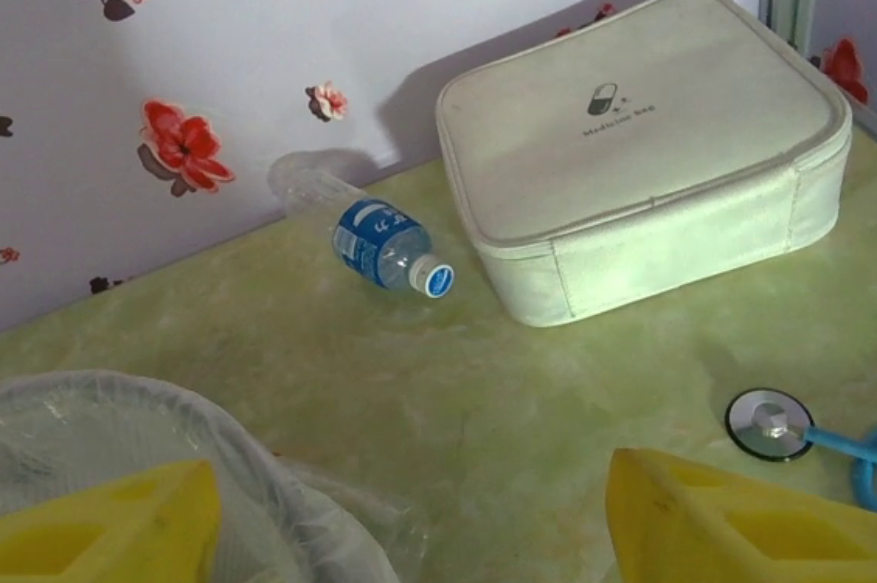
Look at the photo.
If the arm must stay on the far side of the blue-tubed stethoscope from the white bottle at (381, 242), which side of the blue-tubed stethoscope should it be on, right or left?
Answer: right
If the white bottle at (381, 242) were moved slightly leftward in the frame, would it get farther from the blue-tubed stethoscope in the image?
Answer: yes
